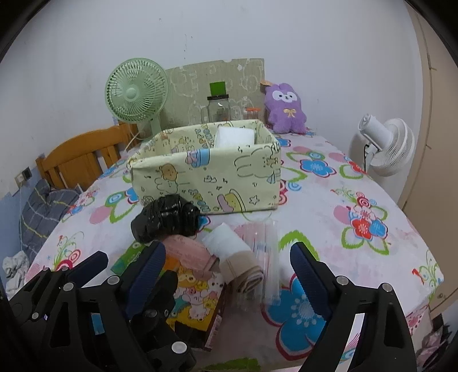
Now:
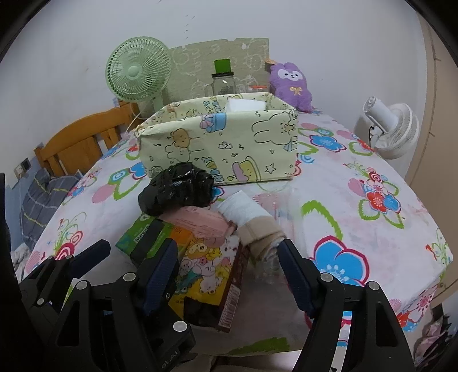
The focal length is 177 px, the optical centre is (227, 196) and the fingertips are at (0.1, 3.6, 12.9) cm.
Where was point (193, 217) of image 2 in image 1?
[179, 246]
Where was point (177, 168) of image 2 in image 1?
[165, 200]
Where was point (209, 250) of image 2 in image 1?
[198, 282]
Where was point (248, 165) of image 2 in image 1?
[232, 197]
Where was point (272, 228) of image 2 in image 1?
[249, 264]
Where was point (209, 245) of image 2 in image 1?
[198, 278]
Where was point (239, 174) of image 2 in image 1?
[224, 205]
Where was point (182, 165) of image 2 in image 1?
[170, 197]
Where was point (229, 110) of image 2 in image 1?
[219, 139]
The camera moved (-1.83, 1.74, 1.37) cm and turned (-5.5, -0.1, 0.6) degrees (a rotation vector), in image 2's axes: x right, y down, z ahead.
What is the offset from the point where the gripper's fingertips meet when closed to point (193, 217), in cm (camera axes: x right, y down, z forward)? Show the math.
In image 1: (179, 246)
Lens distortion: too large to triangulate
Depth by eye ≈ 18.6 cm
Right of the camera ≈ -3.7 cm
Down from the camera ≈ 2.3 cm
From the fingertips = (right, down, depth) - fingertips = (-3.7, 2.3, 18.6) - (0.1, 3.6, 12.9) = (-3.8, -1.3, 5.7) cm
Between the fingers? no
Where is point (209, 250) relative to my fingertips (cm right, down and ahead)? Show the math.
In image 1: (198, 282)
Lens distortion: too large to triangulate
Depth by eye ≈ 13.2 cm
Right of the camera ≈ -1.4 cm
Down from the camera ≈ 4.2 cm
From the fingertips = (right, down, depth) - fingertips = (-1.4, 4.2, 13.2) - (0.1, 3.6, 12.9) = (-1.5, 0.6, 0.3) cm
Between the fingers? yes
